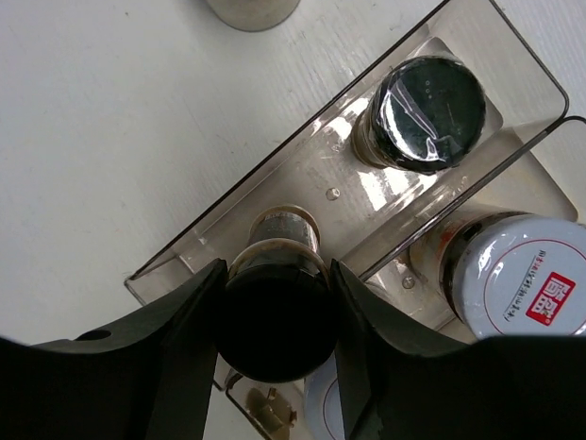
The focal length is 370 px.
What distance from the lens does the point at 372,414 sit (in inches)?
2.77

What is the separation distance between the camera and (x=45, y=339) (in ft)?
0.90

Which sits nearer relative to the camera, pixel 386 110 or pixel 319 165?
pixel 386 110

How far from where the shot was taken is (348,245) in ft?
0.82

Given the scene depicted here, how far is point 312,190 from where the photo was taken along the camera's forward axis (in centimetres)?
24.6

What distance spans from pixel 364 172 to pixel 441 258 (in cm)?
8.4

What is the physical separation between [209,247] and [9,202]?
14.8 centimetres

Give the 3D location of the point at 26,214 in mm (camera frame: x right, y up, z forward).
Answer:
(-190, 4, 262)

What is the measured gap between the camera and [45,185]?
0.26m

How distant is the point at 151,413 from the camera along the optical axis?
7.0 cm

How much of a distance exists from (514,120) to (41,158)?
31.5 cm

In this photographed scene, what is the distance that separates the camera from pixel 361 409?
8.0 cm

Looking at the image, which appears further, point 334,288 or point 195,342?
point 334,288

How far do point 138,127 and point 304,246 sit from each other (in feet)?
0.56

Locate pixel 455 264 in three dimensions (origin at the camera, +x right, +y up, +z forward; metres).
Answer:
(0.072, -0.020, 0.162)

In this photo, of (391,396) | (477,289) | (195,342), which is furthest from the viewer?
(477,289)

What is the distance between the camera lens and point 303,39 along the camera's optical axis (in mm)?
235

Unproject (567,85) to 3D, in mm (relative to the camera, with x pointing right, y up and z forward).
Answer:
(170, 83, 227)

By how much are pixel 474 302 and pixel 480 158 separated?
122 millimetres

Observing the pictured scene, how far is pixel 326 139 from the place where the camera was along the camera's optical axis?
24.1cm

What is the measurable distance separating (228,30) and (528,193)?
220 mm

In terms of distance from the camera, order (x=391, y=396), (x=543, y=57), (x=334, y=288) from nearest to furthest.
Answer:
(x=391, y=396) < (x=334, y=288) < (x=543, y=57)

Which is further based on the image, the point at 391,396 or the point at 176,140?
the point at 176,140
